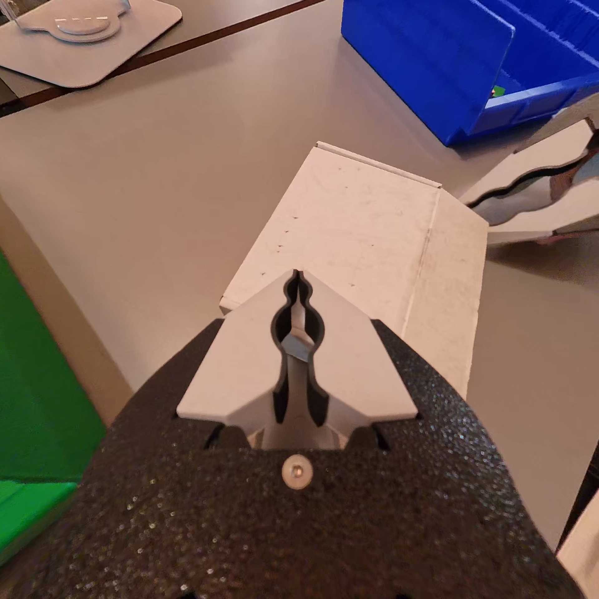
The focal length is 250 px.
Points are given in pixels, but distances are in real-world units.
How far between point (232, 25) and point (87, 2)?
0.642ft

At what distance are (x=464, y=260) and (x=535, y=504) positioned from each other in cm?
16.3

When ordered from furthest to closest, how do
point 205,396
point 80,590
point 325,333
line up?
point 325,333, point 205,396, point 80,590

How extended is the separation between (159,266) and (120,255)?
1.34 inches

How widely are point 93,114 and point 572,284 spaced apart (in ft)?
1.677

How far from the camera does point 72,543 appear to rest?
44mm

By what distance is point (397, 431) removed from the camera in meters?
0.061

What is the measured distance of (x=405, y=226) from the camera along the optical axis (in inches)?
6.84

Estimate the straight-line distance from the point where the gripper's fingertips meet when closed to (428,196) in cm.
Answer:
11.9

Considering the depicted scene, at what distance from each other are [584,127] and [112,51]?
1.620ft

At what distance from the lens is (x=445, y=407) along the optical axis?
0.066 meters

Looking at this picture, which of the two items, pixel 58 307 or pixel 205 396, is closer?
pixel 205 396

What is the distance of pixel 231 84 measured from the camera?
313mm

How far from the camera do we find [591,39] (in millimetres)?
289

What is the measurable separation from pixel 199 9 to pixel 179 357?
1.820 feet

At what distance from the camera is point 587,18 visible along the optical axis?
11.22 inches

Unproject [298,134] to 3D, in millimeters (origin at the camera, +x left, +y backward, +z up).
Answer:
(1, -285, 187)

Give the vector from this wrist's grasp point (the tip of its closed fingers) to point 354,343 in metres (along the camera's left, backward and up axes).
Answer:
(-0.019, 0.066, -0.030)

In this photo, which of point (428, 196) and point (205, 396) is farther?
point (428, 196)

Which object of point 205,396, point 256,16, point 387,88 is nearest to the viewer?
point 205,396

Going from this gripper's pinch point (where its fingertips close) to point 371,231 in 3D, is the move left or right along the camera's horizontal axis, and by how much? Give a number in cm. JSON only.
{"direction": "right", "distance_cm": 4.9}

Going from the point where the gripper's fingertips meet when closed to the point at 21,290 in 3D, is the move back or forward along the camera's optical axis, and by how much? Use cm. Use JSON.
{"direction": "forward", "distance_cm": 3.1}

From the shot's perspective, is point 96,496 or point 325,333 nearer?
point 96,496

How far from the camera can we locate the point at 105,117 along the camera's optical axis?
27.3 centimetres

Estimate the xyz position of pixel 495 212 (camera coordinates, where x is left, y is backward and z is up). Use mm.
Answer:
(-202, -259, 89)

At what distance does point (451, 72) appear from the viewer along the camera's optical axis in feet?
0.834

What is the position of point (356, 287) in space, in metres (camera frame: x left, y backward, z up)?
(-0.034, -0.153, 0.007)
